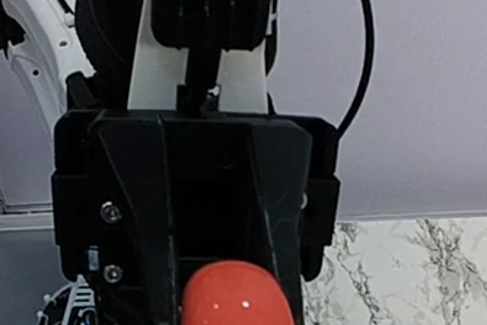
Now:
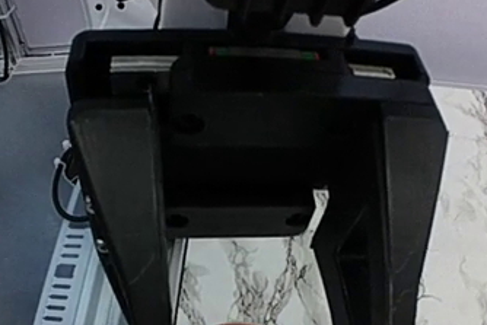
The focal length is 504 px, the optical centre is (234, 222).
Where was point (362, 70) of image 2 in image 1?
moved
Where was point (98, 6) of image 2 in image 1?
hidden
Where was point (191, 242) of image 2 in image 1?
out of view
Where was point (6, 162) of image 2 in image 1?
out of view
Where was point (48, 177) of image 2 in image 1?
out of view
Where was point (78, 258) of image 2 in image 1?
out of view
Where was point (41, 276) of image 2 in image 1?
out of view
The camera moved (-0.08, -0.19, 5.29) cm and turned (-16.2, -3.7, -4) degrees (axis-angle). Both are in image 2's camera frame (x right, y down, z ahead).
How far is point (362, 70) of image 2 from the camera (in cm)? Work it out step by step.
Match in image 1: it moved, so can't triangulate
Depth by eye ≈ 13.3 cm
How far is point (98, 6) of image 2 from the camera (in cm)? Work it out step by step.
Match in image 1: hidden, so can't triangulate
Depth by eye ≈ 38.0 cm
